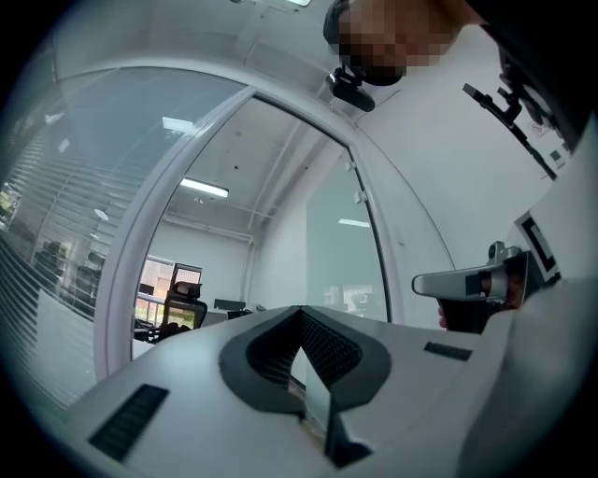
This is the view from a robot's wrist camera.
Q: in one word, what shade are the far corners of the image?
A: black
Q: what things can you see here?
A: a gripper, a doorway, glass with blinds, an office chair, ceiling lights, white walls, a metal handle and part of a person.
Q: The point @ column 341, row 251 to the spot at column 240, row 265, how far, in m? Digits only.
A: 3.67
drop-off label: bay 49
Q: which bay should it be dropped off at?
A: bay 49
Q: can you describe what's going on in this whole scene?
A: it's a fisheye view of an office-like space, with a pale gripper with dark ridged pads in the foreground. behind it there's a white-framed doorway opening onto a room with a dark office chair, with blinds behind glass on the left. a person with a blurred-out face leans in at the top right.
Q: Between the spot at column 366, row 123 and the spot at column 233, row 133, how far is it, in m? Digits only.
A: 2.24
